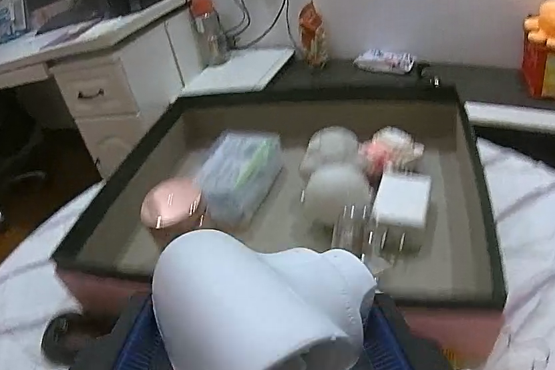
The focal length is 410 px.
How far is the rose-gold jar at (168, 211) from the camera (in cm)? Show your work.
Actual size ~ 4.5 cm
Edge pixels: (143, 224), (202, 196)
Size in pixels = sqrt((202 - 143)**2 + (224 - 196)**2) = 65 px
Distance = focal length * actual size / size in pixels = 410 * 4.5 / 65 = 28.4 cm
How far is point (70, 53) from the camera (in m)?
1.091
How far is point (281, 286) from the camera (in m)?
0.090
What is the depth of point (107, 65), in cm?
108.4
